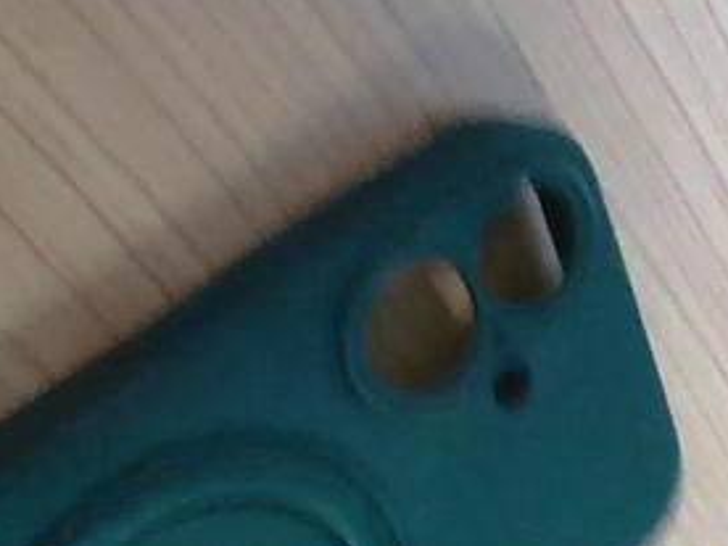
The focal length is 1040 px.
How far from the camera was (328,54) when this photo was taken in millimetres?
127

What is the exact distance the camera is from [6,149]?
0.350ft

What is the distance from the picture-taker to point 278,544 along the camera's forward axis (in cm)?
12.4

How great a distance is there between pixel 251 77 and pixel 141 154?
0.02 metres

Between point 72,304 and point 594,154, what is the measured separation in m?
0.08

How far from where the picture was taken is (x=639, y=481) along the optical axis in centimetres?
15.9

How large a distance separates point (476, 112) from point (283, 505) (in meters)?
0.06

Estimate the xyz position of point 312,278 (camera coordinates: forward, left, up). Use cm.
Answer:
(11.9, 0.6, 0.0)

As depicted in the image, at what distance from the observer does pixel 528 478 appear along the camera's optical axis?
0.15 metres

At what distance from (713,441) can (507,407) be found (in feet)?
0.21

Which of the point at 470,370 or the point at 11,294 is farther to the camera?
the point at 470,370

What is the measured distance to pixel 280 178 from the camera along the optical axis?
0.418 feet

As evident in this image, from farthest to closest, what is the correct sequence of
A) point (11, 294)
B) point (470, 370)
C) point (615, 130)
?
point (615, 130) > point (470, 370) > point (11, 294)

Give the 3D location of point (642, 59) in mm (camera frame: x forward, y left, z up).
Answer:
(160, -42, 33)

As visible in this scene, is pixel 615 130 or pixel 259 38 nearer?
pixel 259 38

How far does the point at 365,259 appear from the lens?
122 millimetres

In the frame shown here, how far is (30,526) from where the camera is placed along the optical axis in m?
0.11

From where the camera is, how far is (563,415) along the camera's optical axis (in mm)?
147

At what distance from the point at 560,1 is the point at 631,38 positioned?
0.02 metres

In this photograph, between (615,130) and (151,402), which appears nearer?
(151,402)

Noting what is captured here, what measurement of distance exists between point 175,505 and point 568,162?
0.214 feet

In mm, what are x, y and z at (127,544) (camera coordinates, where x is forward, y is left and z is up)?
(112, 26, -29)

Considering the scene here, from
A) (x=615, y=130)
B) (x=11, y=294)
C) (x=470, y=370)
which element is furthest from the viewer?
(x=615, y=130)
